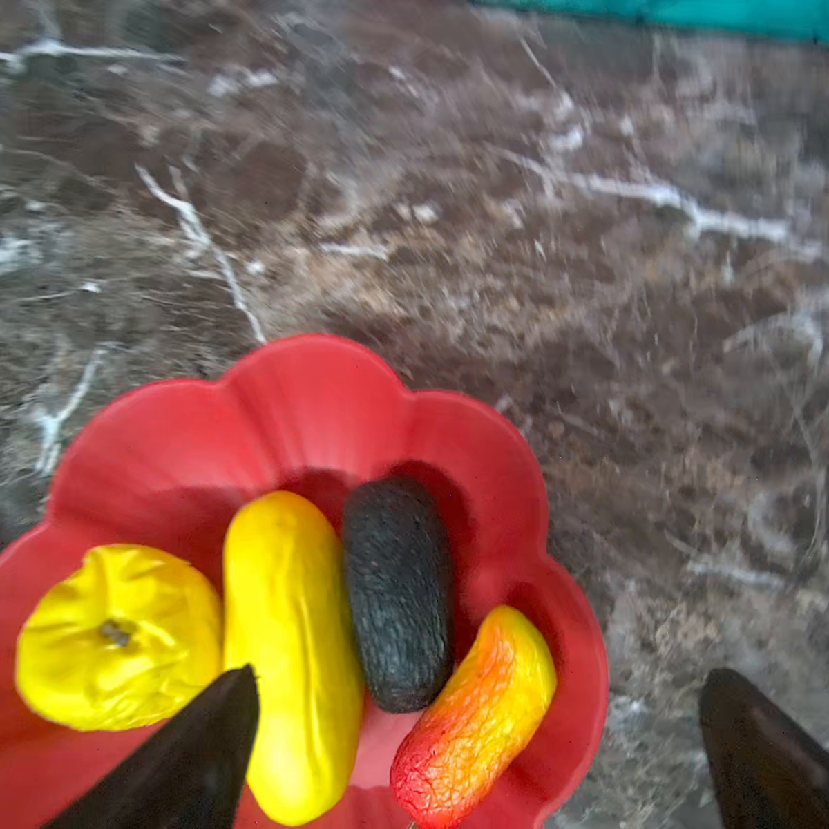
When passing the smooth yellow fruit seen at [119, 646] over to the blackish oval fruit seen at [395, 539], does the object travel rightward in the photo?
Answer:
Yes.
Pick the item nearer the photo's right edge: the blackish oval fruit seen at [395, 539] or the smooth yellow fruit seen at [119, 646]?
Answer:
The blackish oval fruit.
